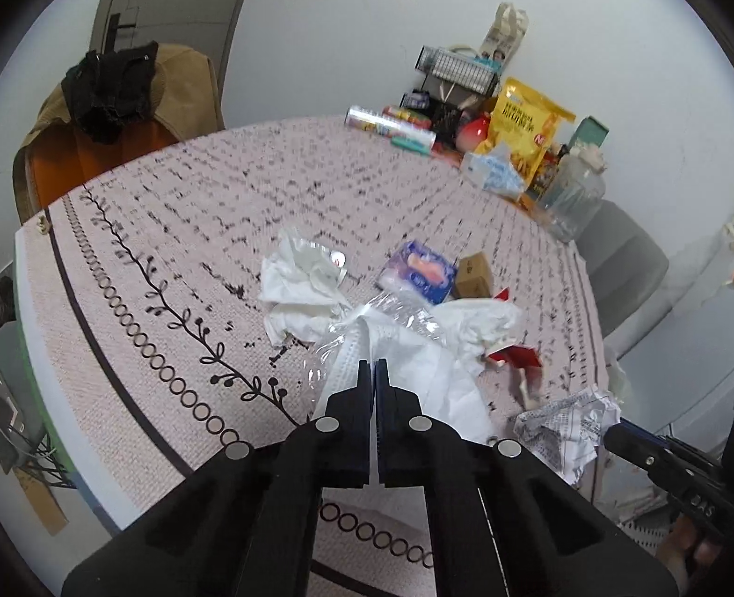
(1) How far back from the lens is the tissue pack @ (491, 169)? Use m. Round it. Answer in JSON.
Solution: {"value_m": 0.49}
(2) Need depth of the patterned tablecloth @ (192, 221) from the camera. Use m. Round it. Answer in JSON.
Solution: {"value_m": 0.22}
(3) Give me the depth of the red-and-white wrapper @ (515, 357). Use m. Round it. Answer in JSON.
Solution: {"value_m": 0.19}
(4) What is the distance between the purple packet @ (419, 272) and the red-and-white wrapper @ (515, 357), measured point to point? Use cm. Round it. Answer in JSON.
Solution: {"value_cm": 10}
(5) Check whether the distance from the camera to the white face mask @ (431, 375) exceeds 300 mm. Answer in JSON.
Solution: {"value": false}
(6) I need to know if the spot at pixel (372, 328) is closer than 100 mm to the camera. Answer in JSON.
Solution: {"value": false}
